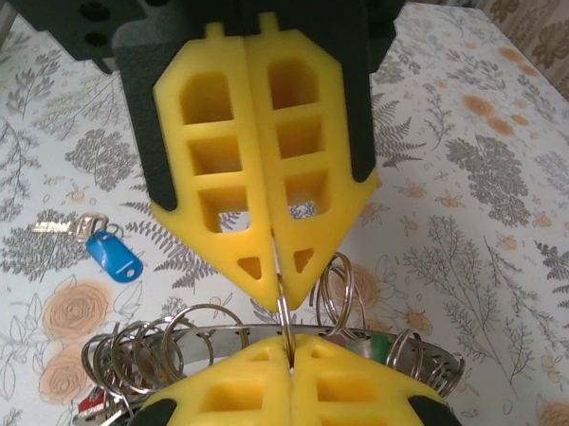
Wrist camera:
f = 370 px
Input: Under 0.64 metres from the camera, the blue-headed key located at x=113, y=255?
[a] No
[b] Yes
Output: [b] Yes
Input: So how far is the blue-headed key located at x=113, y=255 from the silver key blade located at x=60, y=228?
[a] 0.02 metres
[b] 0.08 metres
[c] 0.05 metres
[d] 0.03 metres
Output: [c] 0.05 metres
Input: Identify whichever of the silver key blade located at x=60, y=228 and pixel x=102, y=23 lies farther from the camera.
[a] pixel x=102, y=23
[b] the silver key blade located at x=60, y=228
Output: [b] the silver key blade located at x=60, y=228
